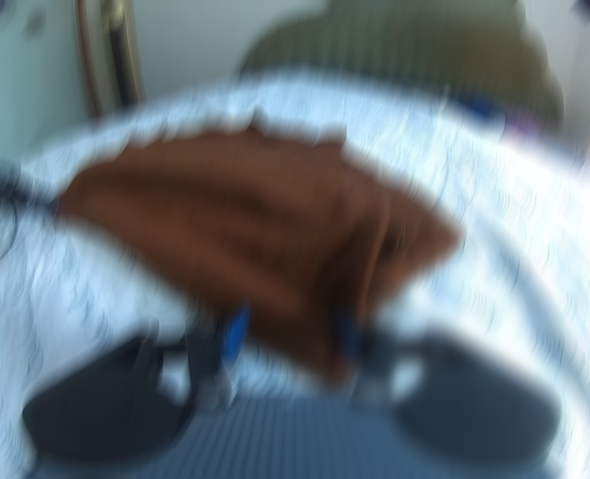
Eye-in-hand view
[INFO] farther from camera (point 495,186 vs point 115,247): point 495,186
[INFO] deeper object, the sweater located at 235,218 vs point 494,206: point 494,206
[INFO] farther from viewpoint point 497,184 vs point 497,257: point 497,184
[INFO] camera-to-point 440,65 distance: 37 in
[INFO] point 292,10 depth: 32 in
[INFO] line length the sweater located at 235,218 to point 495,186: 14 in
